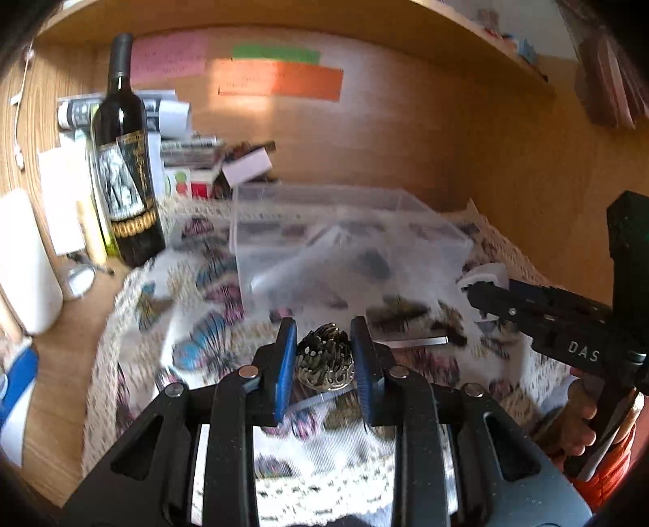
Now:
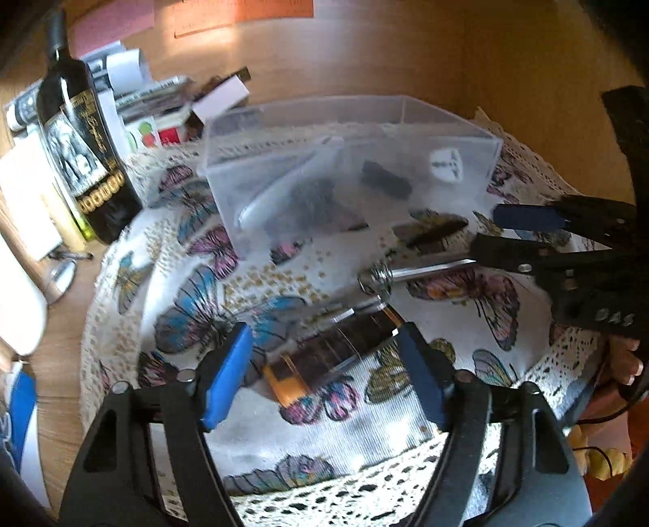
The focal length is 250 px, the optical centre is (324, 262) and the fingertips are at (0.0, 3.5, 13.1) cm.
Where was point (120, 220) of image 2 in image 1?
[144, 249]
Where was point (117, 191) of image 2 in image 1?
[149, 227]
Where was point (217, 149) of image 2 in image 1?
[237, 212]
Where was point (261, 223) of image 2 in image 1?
[267, 290]
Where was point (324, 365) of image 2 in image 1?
[295, 397]
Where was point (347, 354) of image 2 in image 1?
[313, 393]
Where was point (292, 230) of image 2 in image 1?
[288, 300]
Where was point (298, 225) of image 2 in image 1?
[294, 297]
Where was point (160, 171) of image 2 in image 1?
[186, 218]
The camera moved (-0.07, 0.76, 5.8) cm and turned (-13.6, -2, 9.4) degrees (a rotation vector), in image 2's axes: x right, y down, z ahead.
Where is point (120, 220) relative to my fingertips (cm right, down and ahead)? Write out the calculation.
Match in image 1: (144, 249)
Lens distortion: too large to triangulate
Depth by eye: about 19.5 cm
Right of the camera: about -21.6 cm
Down from the camera: about -4.4 cm
Offset = (right, down, depth) - fingertips = (-21.6, -4.4, 19.5) - (0.0, 3.5, 13.1) = (-21.6, -7.9, 6.4) cm
Would closing now pinch that exact spot? no
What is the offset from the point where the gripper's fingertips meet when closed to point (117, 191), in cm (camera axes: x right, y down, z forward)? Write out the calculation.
Match in image 1: (149, 227)
Lens distortion: too large to triangulate
Depth by eye: about 18.0 cm
Right of the camera: about -21.1 cm
Down from the camera: about -7.2 cm
Offset = (right, down, depth) - fingertips = (-21.1, -7.2, 18.0) - (0.0, 3.5, 13.1) = (-21.1, -10.7, 4.9) cm
Would closing now pinch that exact spot? no
